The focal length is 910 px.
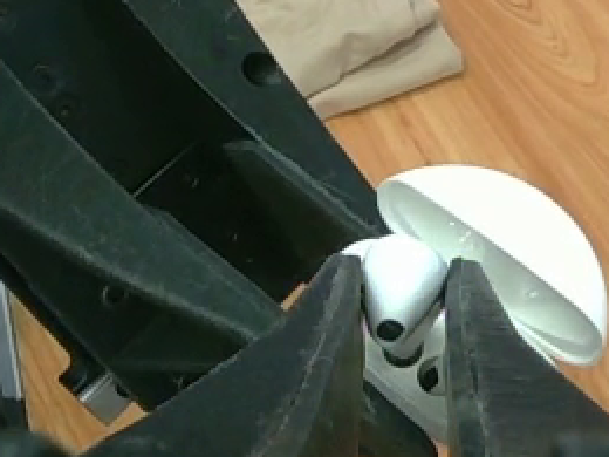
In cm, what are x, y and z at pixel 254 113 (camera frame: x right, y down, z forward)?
(-1.0, -2.4, 19.3)

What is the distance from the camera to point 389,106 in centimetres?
58.7

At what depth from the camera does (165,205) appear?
217 millimetres

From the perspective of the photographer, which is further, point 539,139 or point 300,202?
point 539,139

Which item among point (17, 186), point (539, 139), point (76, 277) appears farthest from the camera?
point (539, 139)

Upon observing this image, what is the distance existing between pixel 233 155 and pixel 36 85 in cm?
4.2

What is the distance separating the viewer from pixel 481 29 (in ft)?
2.034

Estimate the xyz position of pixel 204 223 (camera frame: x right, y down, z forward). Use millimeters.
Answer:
(-23, -1, 223)

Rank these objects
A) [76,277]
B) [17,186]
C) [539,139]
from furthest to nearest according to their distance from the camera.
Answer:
[539,139]
[76,277]
[17,186]

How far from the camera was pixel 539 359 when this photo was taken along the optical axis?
0.324 feet

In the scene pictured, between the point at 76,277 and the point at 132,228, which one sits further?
the point at 76,277

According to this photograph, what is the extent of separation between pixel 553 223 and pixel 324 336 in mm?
57

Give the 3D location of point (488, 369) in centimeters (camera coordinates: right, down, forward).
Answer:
(2.0, 1.5, 9.7)

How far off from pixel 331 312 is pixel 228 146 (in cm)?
8.7

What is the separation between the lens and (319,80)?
1.898 ft

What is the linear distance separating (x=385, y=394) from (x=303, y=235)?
5.4cm

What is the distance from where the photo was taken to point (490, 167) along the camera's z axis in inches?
21.58

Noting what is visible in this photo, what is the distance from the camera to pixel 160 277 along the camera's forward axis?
17.8cm

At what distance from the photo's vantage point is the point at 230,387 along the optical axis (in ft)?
0.313

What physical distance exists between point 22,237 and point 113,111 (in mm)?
34

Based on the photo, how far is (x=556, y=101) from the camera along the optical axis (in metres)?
0.573

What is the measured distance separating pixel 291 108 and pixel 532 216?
2.55 inches
